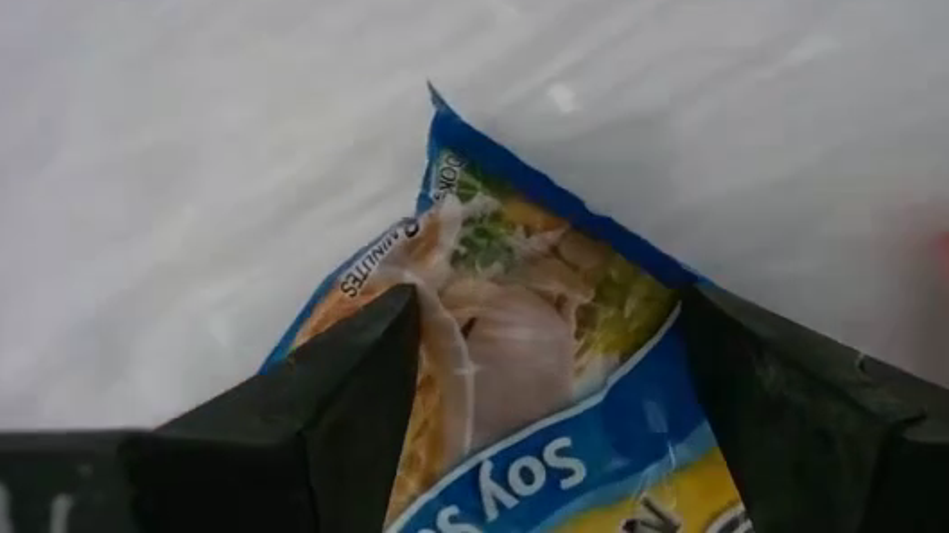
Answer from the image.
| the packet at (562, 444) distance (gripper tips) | 23 mm |
